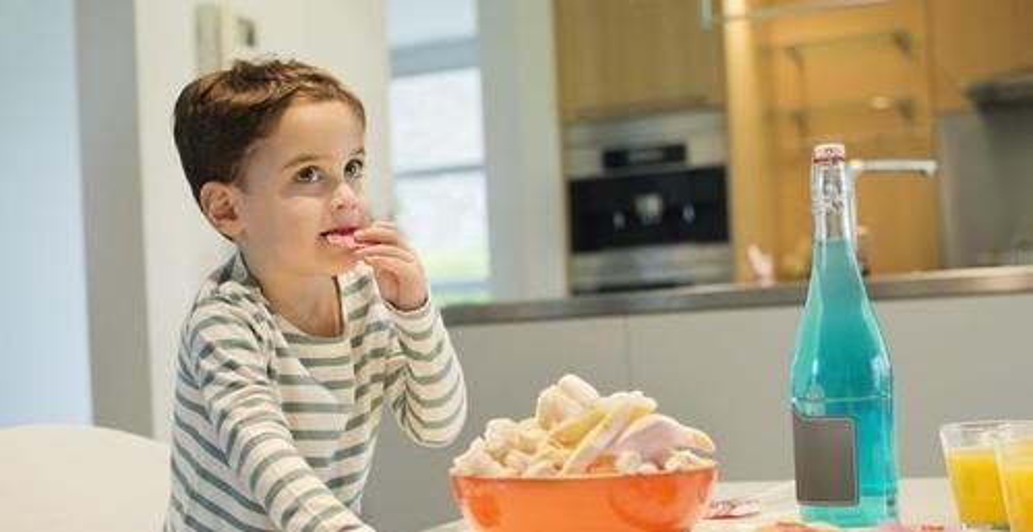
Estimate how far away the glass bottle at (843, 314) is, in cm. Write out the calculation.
Edge pixels: (831, 142), (848, 527)
True span ≈ 27.1 cm
Span in pixels = √((848 − 831)² + (527 − 142)²) = 385 px
Focal length ≈ 1280 px
Distance = focal length × true span ÷ span in pixels = 1280 × 27.1 ÷ 385 = 90.1 cm
